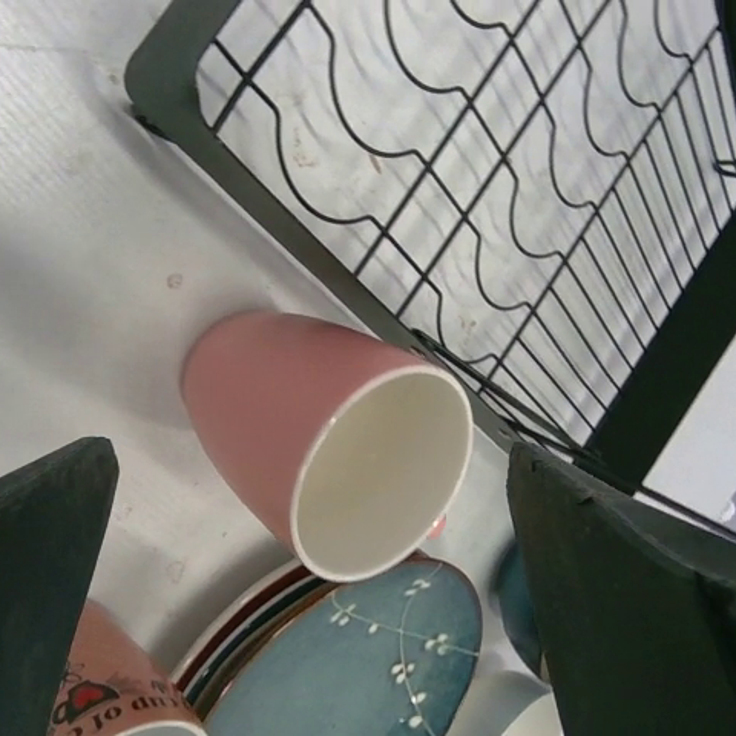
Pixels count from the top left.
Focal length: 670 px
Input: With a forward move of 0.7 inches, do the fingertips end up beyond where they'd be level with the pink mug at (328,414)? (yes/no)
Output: no
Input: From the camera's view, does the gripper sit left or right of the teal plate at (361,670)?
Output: left
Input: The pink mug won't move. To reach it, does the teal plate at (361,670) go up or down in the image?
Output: up
